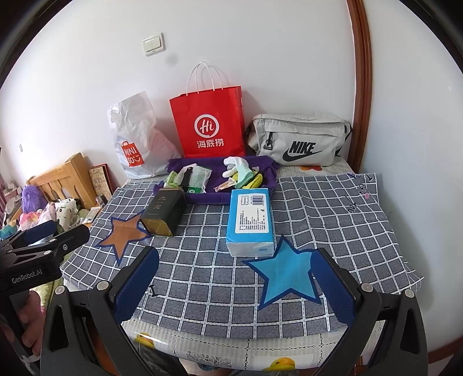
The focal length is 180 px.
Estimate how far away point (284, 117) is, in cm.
53.5
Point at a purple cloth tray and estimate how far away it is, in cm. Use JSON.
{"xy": [267, 166], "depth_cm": 54.6}
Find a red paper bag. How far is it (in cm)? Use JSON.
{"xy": [209, 119], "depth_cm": 54.7}
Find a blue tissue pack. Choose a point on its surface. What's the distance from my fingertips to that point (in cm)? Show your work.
Where the fingertips would meet: pixel (236, 246), depth ~ 12.9 cm
Blue tissue pack: pixel (249, 231), depth ~ 33.4 cm
Ahead = object depth - fingertip depth = 33.4 - 12.9 = 20.5 cm
Right of the fingertips ~ 2.7 cm
Down from the fingertips ~ 3.0 cm
Distance = sqrt(ahead**2 + right**2 + down**2) = sqrt(20.5**2 + 2.7**2 + 3.0**2) = 20.9 cm
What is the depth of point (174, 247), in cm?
38.7
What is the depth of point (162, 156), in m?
0.596
